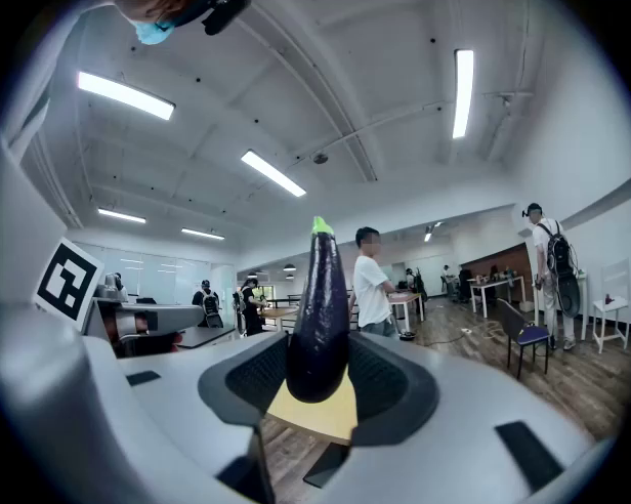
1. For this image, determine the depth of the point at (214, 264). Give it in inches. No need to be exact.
Roughly 193 in.
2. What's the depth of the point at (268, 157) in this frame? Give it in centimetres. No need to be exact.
Roughly 276 cm.
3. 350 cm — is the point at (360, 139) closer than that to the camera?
Yes.
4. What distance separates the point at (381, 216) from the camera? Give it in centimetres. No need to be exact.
Roughly 310 cm.
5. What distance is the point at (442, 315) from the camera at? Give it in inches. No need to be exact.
Roughly 140 in.
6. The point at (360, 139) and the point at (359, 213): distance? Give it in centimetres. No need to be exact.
Roughly 157 cm.
